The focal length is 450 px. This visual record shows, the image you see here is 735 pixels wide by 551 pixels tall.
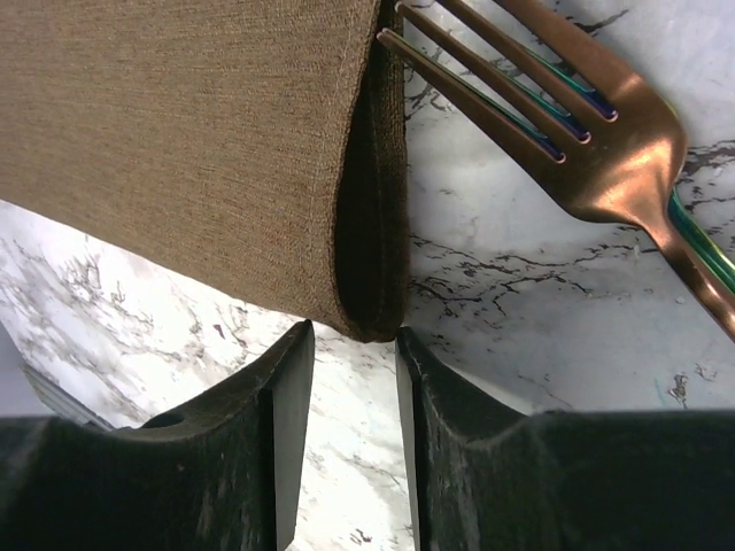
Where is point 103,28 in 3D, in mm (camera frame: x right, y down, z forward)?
(-99, -93, 165)

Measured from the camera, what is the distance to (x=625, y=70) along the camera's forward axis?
80 millimetres

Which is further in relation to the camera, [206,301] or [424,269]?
[206,301]

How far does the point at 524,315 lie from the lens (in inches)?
4.77

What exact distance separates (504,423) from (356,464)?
15.7cm

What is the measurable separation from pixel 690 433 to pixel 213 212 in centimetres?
14.9

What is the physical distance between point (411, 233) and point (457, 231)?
0.049ft

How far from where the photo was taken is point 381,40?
96 millimetres

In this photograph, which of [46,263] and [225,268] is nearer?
[225,268]

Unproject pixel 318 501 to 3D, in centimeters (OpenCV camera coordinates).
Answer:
(-3.0, 12.8, 25.7)

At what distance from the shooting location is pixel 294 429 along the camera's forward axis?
11.1 centimetres

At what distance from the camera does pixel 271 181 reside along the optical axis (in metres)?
0.131

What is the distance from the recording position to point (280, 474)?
0.095 meters

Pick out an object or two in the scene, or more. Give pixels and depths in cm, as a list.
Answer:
- copper fork [597,138]: 8.7 cm

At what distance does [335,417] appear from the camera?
20.3 centimetres

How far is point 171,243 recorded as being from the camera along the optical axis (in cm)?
17.8

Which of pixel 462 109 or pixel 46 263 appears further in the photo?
pixel 46 263

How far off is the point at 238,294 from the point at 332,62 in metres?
0.087
